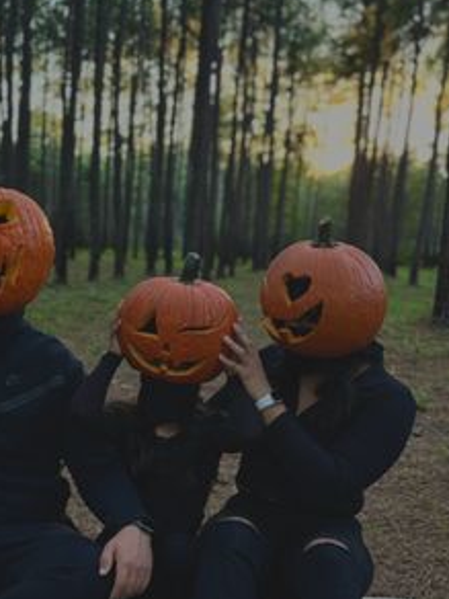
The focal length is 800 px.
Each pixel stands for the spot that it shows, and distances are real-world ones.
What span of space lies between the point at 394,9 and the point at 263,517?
24748 millimetres

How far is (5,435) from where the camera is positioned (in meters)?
2.97

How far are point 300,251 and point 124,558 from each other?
1306 millimetres

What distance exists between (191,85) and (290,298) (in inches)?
1222

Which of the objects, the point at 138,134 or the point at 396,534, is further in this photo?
the point at 138,134

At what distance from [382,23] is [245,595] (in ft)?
75.5

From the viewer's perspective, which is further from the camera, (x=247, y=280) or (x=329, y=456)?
(x=247, y=280)

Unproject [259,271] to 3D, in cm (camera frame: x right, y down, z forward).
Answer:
(131, -95, 3068)

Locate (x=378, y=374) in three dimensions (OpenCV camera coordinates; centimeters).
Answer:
(58, 29, 303)

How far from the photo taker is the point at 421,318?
1583 cm

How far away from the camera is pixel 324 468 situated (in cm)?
272

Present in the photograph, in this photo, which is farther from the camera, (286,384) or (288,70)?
(288,70)

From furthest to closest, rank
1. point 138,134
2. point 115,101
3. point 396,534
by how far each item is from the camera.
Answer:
point 138,134 > point 115,101 > point 396,534

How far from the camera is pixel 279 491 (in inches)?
115

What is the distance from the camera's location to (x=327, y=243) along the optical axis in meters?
3.11

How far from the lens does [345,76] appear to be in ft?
87.9

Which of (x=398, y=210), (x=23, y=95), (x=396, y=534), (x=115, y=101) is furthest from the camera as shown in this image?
(x=398, y=210)

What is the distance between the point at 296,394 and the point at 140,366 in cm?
62

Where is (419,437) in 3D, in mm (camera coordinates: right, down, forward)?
(1793, 1280, 7239)

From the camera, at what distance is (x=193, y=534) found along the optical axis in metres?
3.01

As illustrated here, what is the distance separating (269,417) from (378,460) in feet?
1.44

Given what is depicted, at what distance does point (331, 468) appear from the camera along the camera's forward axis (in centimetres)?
273

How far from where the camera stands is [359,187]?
25794mm
